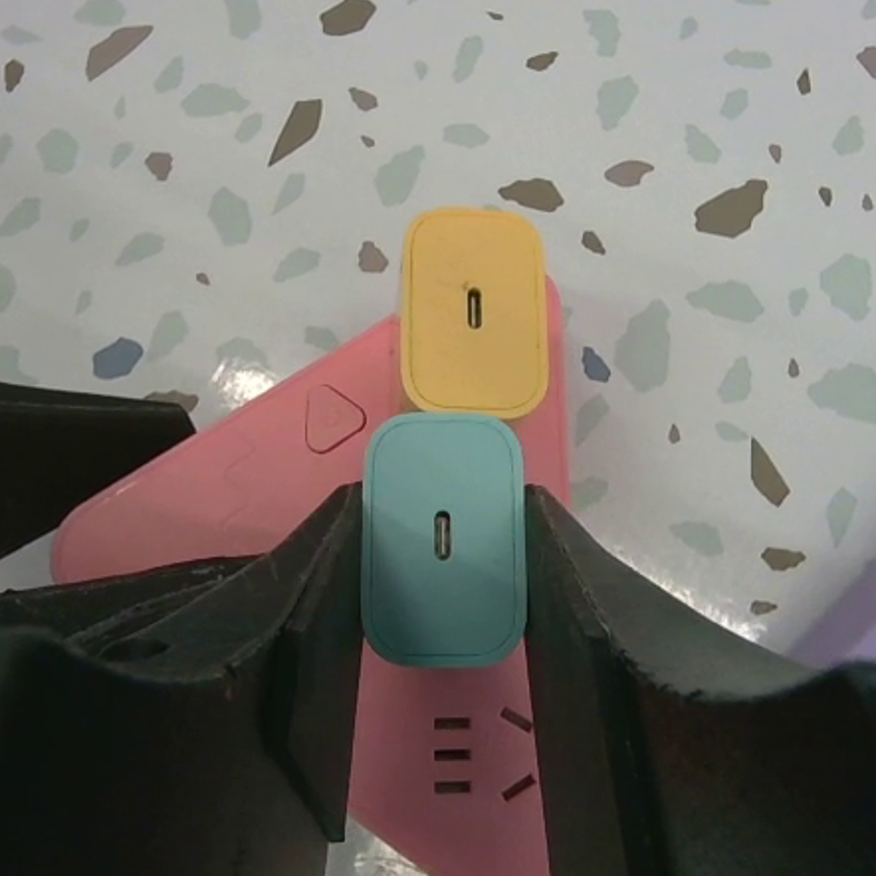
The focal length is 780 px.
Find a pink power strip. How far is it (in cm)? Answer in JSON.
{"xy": [444, 775], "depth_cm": 16.0}
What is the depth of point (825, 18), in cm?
24.2
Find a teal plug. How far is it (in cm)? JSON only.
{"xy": [444, 540], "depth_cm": 13.1}
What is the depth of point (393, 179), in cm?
23.9
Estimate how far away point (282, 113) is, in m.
0.249
